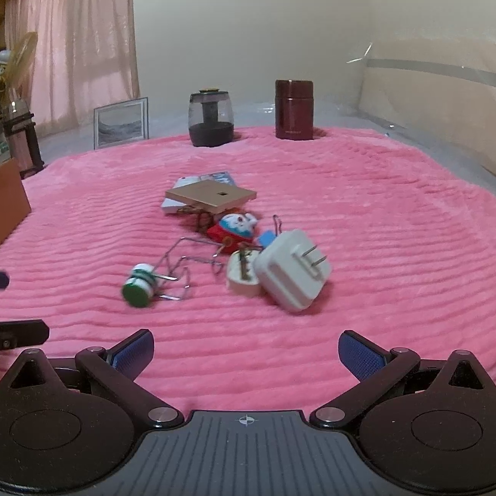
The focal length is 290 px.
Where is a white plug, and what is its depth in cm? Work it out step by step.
Pixel: (292, 269)
Opposite edges: (269, 245), (317, 295)
Size in the image = √((317 − 269)² + (295 − 245)²) = 69 px
Actual size ≈ 6.2 cm
Depth = focal length × actual size / size in the image = 290 × 6.2 / 69 = 26.1 cm
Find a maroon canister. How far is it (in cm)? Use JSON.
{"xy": [294, 102], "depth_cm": 69.2}
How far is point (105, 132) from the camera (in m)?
0.863
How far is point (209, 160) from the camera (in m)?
0.589
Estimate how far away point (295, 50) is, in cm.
119.6
